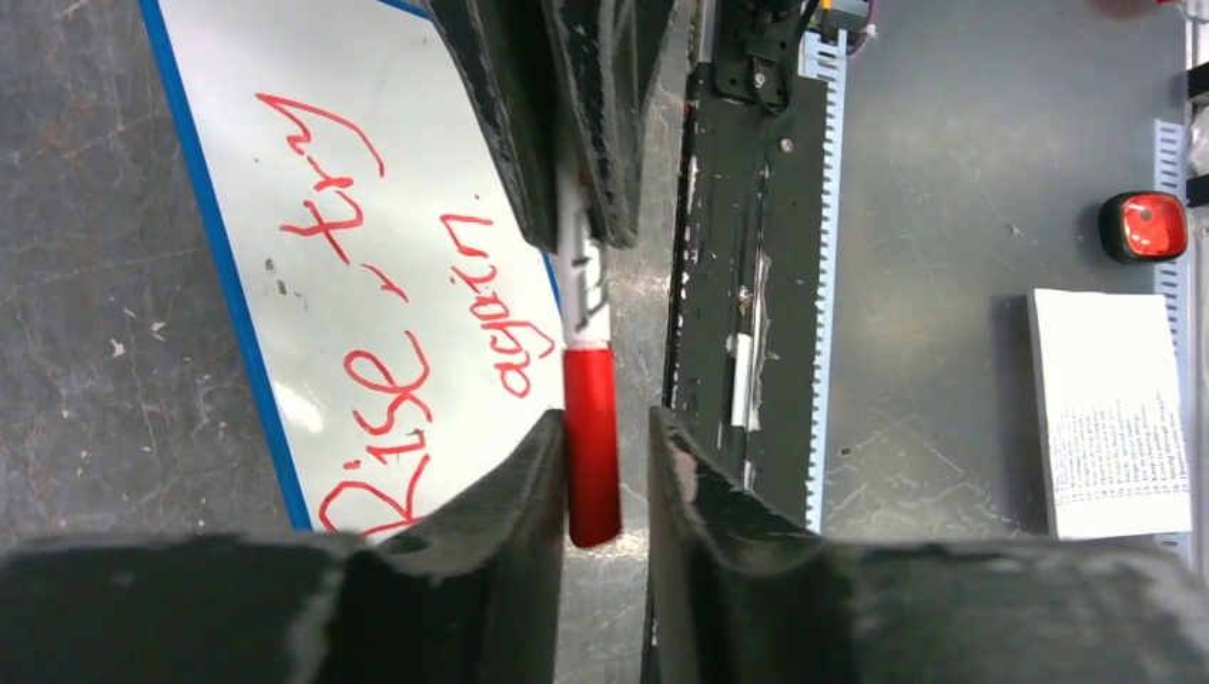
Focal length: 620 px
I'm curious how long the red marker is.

7.8 cm.

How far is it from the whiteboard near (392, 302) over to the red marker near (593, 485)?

21.4 cm.

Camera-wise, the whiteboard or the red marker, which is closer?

The red marker.

